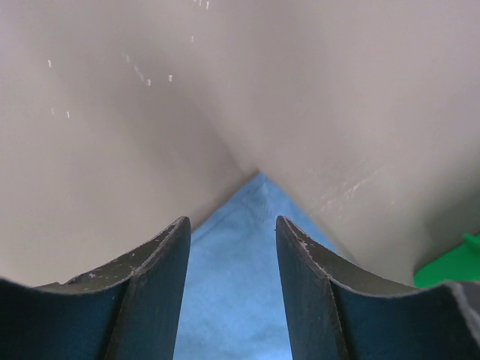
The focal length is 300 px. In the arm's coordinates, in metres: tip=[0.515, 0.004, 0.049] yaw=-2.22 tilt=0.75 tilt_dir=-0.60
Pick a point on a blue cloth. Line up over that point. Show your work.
Blue cloth: pixel (232, 314)
Spot straight below the gripper: (235, 211)
Gap right in the image ≈ -0.001 m
Gap up in the image ≈ -0.068 m
Image right, in the arm's axes = (cos(yaw), sin(yaw)) = (cos(-2.22), sin(-2.22)) = (-0.605, -0.797)
Image up, in the arm's axes = (-sin(yaw), cos(yaw)) = (0.797, -0.605)
Move = gap right × image right + gap up × image up = -0.001 × (-0.605, -0.797) + (-0.068) × (0.797, -0.605) = (-0.054, 0.042) m
Target = tip + move = (0.515, 0.004) + (-0.054, 0.042) = (0.461, 0.046) m
Distance to move = √((-0.054)² + 0.042²) = 0.068 m
Already lined up (within 0.02 m)? 0.068 ≥ 0.02, so no
